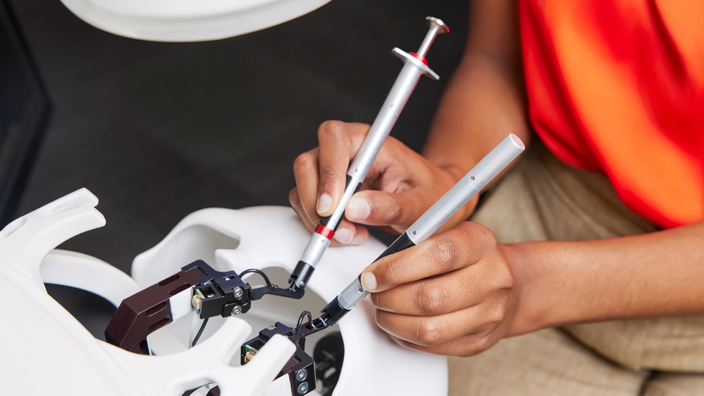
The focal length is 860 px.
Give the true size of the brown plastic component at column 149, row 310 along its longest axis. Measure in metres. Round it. 0.09 m
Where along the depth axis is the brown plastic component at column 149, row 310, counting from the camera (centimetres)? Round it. 59 cm
